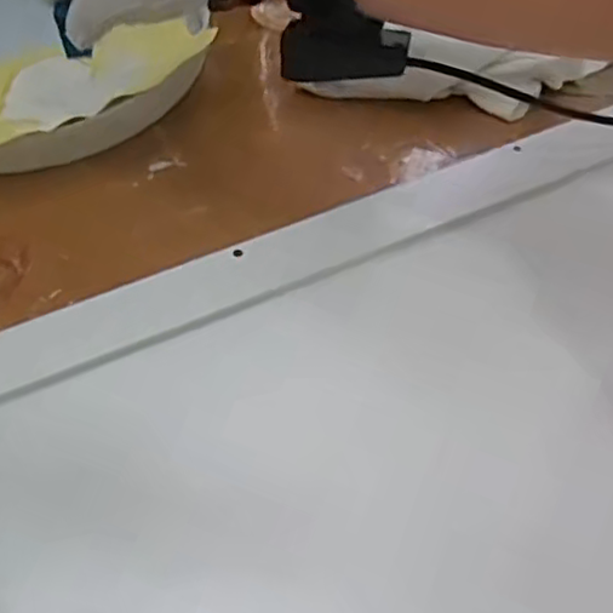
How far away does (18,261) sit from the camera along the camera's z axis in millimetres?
466

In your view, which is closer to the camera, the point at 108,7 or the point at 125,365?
the point at 125,365

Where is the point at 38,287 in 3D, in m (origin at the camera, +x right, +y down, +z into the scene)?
(-0.170, -0.012, 0.457)

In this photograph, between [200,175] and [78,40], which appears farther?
[200,175]

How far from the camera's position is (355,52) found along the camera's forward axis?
16.49 inches

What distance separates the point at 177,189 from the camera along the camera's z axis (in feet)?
1.68

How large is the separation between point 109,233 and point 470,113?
0.925 ft

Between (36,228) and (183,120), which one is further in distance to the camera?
(183,120)

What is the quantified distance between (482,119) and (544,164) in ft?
0.37

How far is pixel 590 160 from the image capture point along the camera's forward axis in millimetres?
476

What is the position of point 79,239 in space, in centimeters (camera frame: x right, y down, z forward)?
(-15.0, -4.5, 48.0)

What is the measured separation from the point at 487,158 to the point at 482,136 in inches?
3.67

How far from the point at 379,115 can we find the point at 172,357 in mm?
261

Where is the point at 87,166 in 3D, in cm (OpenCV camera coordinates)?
(-15.7, -10.1, 52.4)

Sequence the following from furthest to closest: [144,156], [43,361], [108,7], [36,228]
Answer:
1. [144,156]
2. [36,228]
3. [108,7]
4. [43,361]

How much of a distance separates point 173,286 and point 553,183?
23.7 cm

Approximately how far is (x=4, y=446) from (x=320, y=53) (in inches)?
10.62

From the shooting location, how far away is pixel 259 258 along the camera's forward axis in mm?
422

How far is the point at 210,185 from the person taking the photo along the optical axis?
51.5 cm

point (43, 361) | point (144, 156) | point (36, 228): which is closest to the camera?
point (43, 361)

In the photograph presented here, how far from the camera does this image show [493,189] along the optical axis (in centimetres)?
46.5

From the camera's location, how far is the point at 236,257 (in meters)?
0.42

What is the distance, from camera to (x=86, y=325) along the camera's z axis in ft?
1.28
